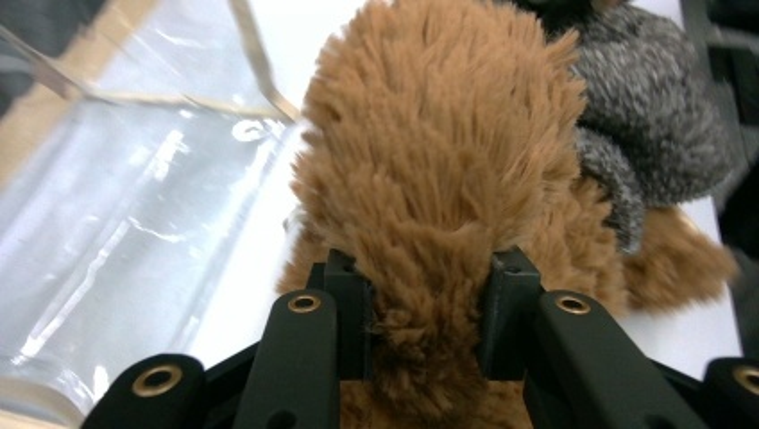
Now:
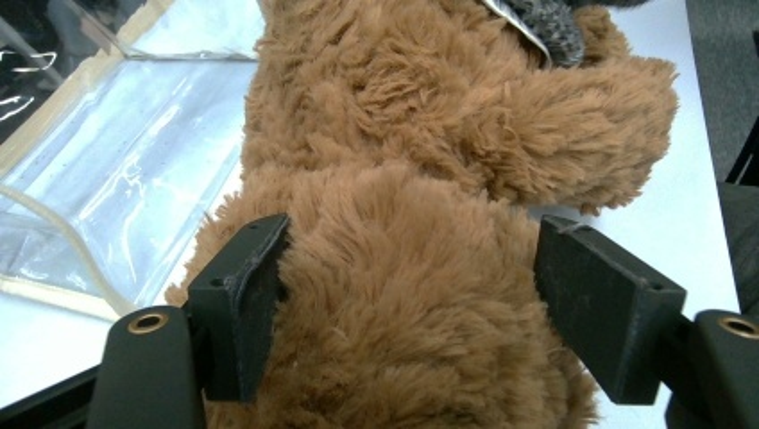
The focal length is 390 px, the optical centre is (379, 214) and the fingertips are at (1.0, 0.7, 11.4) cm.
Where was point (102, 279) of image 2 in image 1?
[74, 413]
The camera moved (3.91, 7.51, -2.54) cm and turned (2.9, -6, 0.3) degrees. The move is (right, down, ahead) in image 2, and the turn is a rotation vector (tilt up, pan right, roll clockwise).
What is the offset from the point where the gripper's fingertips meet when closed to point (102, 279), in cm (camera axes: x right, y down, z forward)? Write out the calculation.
Match in image 1: (74, 413)
Lens distortion: small
Without the rotation = (74, 413) rotated by (-2.9, 6, -0.3) degrees = (129, 424)
Shift in y = 424 − 279 = 145 px
Pixels from centre = 424 − 214 = 210 px
Depth = (focal length × move down − pixels from centre × move ahead) / shift = (390 × 7.51 − 210 × (-2.54)) / 145 = (2928.9 − (-533.4)) / 145 = 3462.3 / 145 = 23.9 cm
Right of the camera ≈ -17.2 cm
Down from the camera ≈ 4.0 cm
From the fingertips = (right, down, depth) − fingertips = (-17.2, 4.0, 23.9) − (1.0, 0.7, 11.4) = (-18.2, 3.3, 12.5) cm
Between the fingers? no
